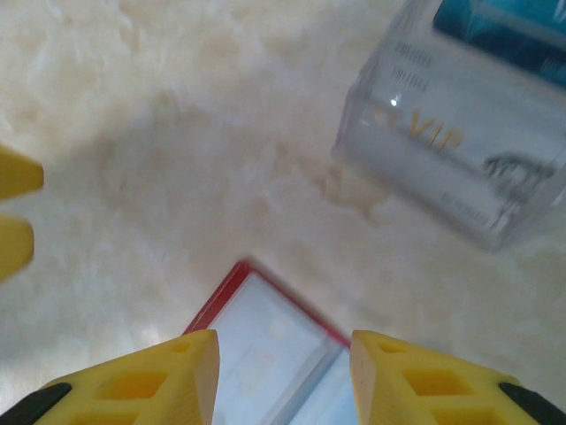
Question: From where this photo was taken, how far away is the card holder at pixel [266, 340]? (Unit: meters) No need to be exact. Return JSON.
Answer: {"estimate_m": 0.19}

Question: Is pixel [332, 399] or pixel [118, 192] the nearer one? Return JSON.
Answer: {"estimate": "pixel [332, 399]"}

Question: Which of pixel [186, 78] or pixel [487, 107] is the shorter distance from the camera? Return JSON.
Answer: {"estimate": "pixel [487, 107]"}

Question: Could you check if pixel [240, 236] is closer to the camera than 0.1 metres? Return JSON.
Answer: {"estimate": false}

